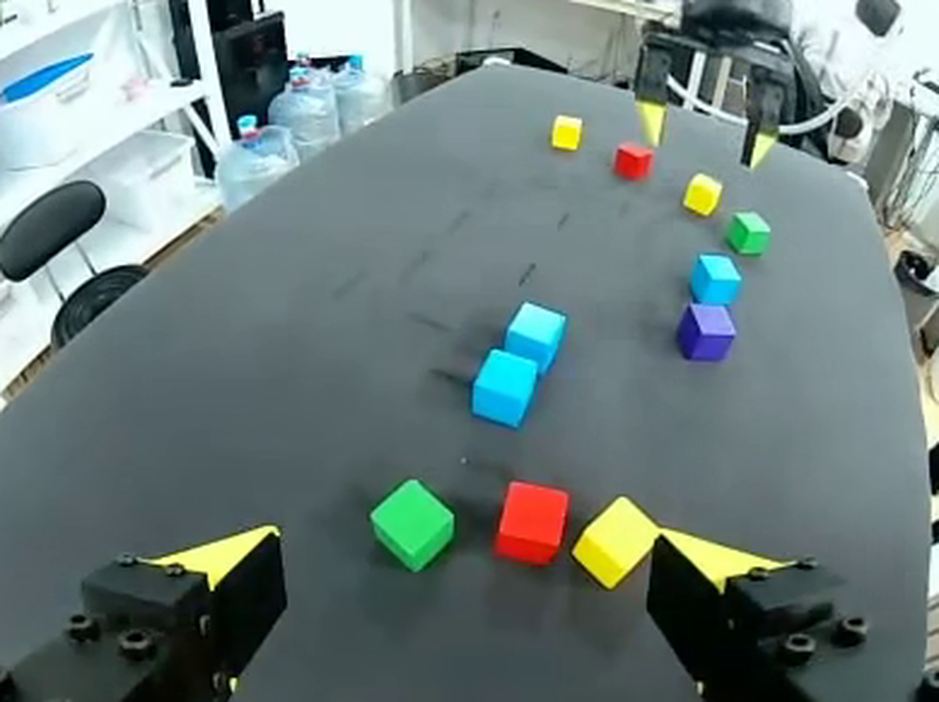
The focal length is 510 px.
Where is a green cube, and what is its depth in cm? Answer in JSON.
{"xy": [411, 522], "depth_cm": 23.3}
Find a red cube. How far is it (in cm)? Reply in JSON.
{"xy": [534, 510], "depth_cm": 23.9}
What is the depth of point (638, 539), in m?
0.23
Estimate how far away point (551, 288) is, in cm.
39.3
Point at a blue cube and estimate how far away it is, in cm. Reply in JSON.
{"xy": [503, 387], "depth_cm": 29.0}
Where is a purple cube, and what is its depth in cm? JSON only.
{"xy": [708, 329], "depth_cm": 32.5}
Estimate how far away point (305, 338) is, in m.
0.35
